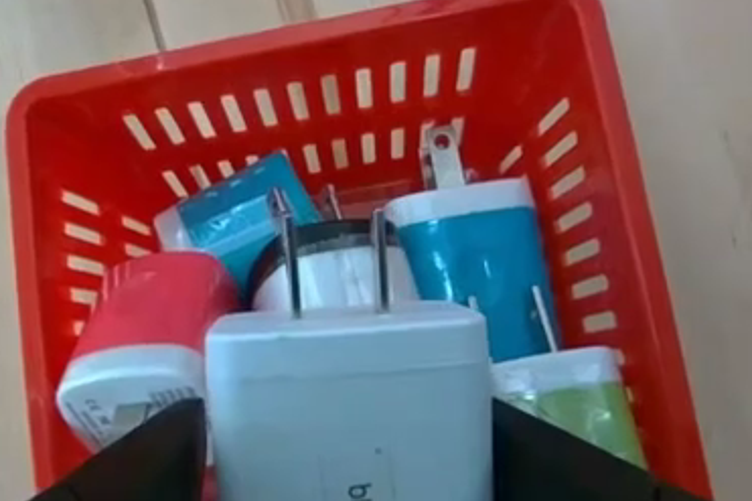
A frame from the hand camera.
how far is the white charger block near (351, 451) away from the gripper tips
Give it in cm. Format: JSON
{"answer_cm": 2.4}

